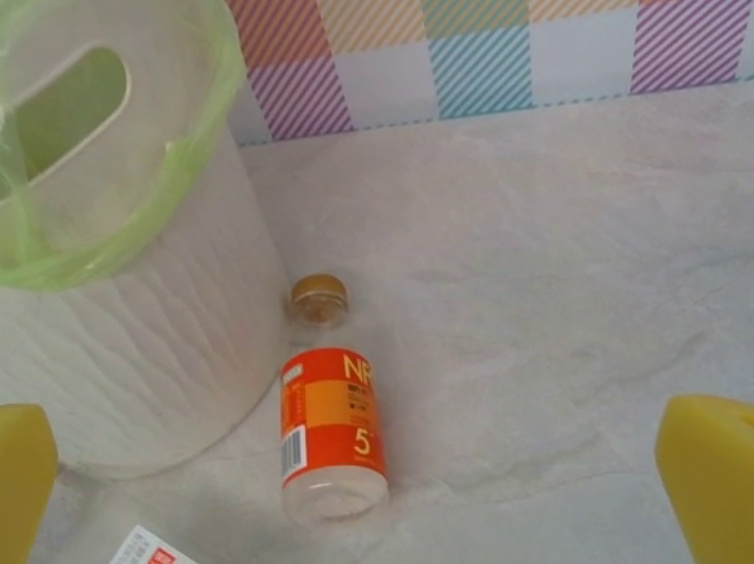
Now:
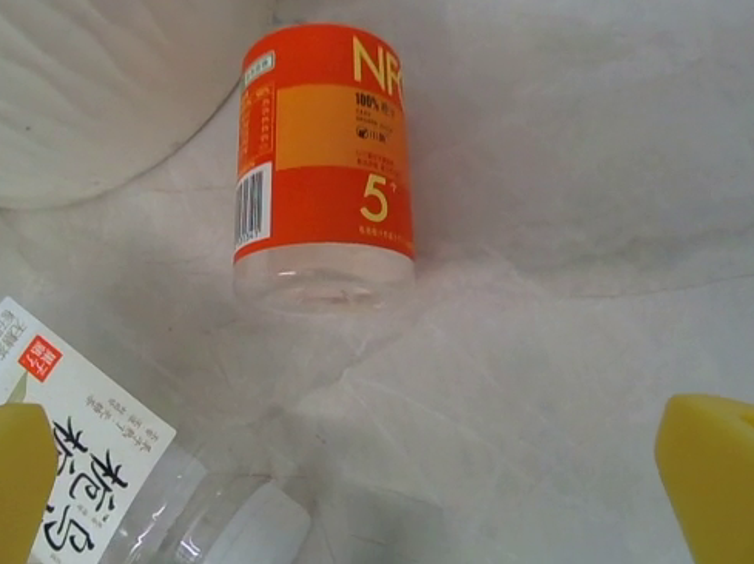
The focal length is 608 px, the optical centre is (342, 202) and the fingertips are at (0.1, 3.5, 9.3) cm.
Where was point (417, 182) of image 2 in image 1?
[386, 438]
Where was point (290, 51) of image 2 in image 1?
[310, 363]
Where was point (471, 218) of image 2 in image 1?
[420, 458]
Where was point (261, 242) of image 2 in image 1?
[301, 470]
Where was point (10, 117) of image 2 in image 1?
[154, 407]
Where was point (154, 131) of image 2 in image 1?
[222, 417]
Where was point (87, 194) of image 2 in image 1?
[172, 463]
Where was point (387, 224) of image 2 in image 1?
[370, 455]
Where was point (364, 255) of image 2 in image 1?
[359, 473]
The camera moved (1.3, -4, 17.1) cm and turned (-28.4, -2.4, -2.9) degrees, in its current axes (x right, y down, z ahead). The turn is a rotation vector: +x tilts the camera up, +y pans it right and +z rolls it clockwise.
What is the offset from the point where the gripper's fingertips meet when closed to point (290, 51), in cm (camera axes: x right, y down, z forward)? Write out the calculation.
Same point in image 1: (310, 363)
Lens distortion: small
Corrected for the turn = (310, 363) rotated by (28.4, 2.4, 2.9) degrees = (336, 54)
Shift in x = 336 - 290 = 46 px
Pixels from centre = 336 - 342 = -6 px
Depth = (focal length · move right - pixels from centre · move ahead) / shift = (608 · 1.3 - (-6) · 17.1) / 46 = (790.4 - (-102.6)) / 46 = 893 / 46 = 19.4 cm
Right of the camera = (x - centre x) · depth / focal length = (290 - 342) · 19.4 / 608 = -1.7 cm
Down from the camera = (y - centre y) · depth / focal length = (51 - 202) · 19.4 / 608 = -4.8 cm
From the fingertips = (right, down, depth) - fingertips = (-1.7, -4.8, 19.4) - (0.1, 3.5, 9.3) = (-1.8, -8.3, 10.1) cm
Is that point where the fingertips would close? no
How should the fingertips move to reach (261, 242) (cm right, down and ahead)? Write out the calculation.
Same point in image 1: (301, 470)
Lens distortion: small
Corrected for the turn = (301, 470) rotated by (28.4, 2.4, 2.9) degrees = (324, 151)
Shift in y = 151 - 242 = -91 px
Pixels from centre = 151 - 202 = -51 px
Depth = (focal length · move down - pixels from centre · move ahead) / shift = (608 · (-4) - (-51) · 17.1) / (-91) = (-2432 - (-872.1)) / (-91) = -1559.9 / (-91) = 17.1 cm
Right of the camera = (x - centre x) · depth / focal length = (261 - 342) · 17.1 / 608 = -2.3 cm
Down from the camera = (y - centre y) · depth / focal length = (242 - 202) · 17.1 / 608 = 1.1 cm
From the fingertips = (right, down, depth) - fingertips = (-2.3, 1.1, 17.1) - (0.1, 3.5, 9.3) = (-2.4, -2.4, 7.8) cm
Is that point where the fingertips would close? no
